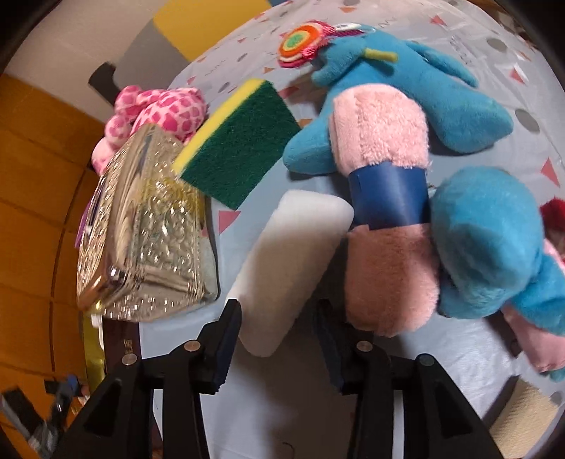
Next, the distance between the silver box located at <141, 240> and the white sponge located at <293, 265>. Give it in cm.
9.5
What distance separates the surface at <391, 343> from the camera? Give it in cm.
10.2
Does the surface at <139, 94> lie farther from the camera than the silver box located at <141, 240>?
yes
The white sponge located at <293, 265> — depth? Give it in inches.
4.1
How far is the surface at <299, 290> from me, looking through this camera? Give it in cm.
10.6
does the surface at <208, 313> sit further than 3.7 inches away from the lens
yes
